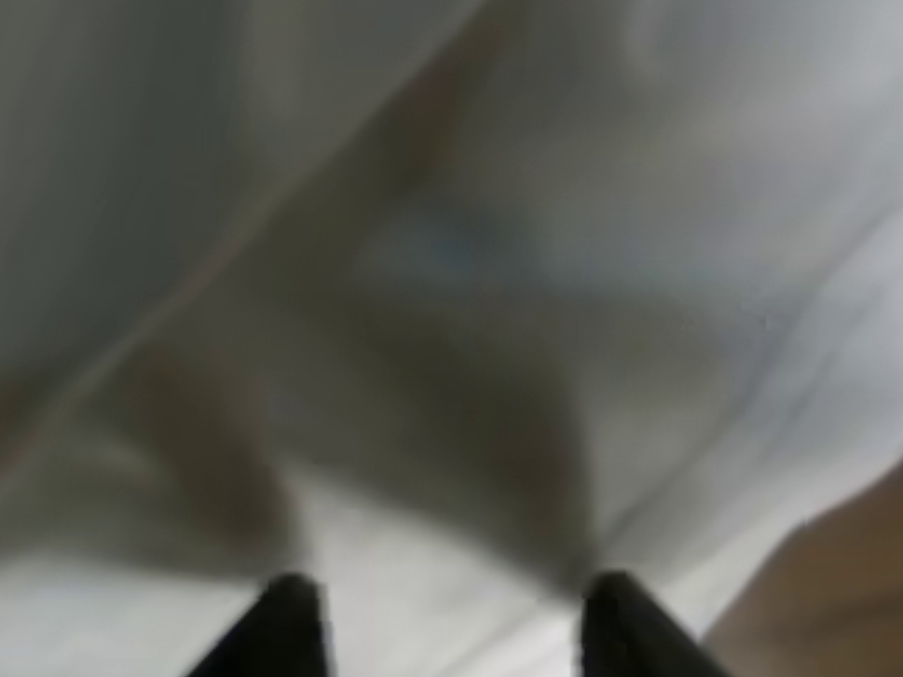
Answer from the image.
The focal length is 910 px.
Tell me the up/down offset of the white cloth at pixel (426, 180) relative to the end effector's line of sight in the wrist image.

Up by 4.4 centimetres.

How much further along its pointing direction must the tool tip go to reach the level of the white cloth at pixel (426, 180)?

1.2 centimetres.

